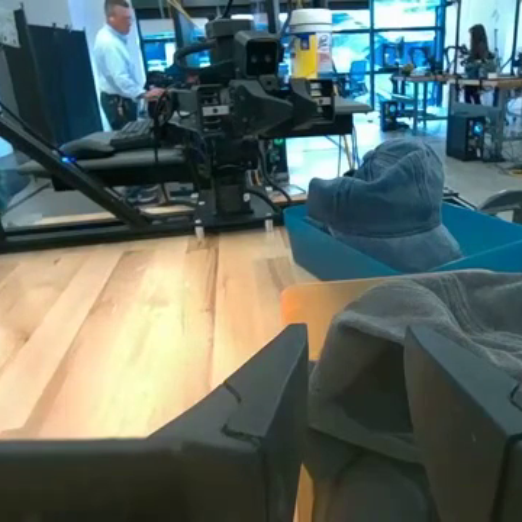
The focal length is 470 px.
Determine whether the gripper is lined up with the grey hat at (376, 205) to a tolerance of 3.2 centimeters. Yes or no?
Answer:
no
How far is it from the fingertips to the blue bin at (509, 247) in cm?
Answer:
39.3 centimeters
Camera distance of the grey hat at (376, 205) in cm?
Answer:
47.2 centimeters
